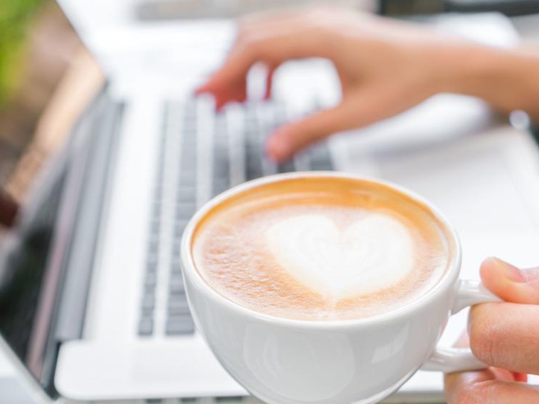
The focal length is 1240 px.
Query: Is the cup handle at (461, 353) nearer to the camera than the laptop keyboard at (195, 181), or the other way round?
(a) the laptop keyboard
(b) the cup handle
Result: (b) the cup handle
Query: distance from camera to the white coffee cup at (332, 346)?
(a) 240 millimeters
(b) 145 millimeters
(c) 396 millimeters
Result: (c) 396 millimeters
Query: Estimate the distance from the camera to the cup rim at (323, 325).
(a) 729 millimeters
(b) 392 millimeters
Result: (b) 392 millimeters
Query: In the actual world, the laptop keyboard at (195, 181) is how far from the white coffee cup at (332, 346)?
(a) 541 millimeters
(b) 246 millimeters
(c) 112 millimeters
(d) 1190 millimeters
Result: (b) 246 millimeters
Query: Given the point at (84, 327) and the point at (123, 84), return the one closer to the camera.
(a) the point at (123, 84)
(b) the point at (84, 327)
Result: (b) the point at (84, 327)
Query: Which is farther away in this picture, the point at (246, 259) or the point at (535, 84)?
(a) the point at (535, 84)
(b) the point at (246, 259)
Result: (a) the point at (535, 84)
